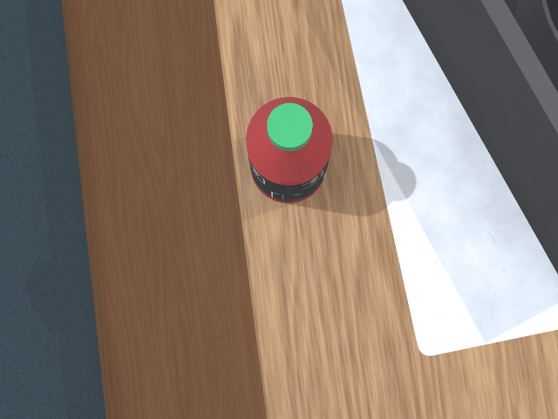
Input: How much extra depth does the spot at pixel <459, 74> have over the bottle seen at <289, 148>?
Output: Approximately 11.6 cm
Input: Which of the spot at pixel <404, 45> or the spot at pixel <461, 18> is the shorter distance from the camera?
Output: The spot at pixel <461, 18>
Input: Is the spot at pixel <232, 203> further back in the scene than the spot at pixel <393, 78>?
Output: Yes
